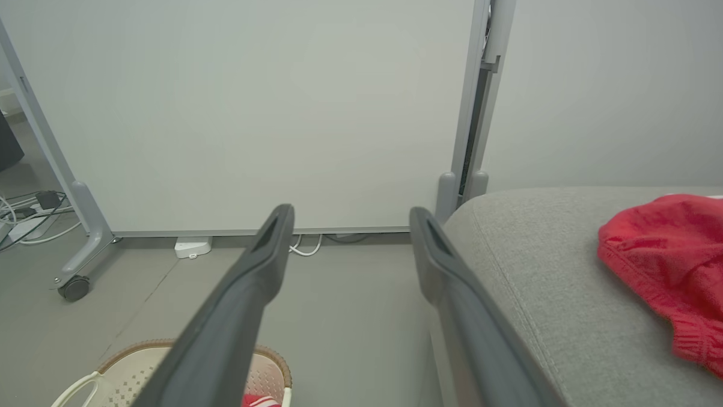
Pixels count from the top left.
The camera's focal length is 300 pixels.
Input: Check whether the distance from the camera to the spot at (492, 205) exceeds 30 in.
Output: No
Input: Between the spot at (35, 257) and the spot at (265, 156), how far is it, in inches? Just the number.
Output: 33.0
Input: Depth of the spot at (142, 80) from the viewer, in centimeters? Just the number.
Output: 59.8
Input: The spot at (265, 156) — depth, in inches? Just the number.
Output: 27.3
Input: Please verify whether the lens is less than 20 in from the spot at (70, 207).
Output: No
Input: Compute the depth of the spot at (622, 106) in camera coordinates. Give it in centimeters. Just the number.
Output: 63.0
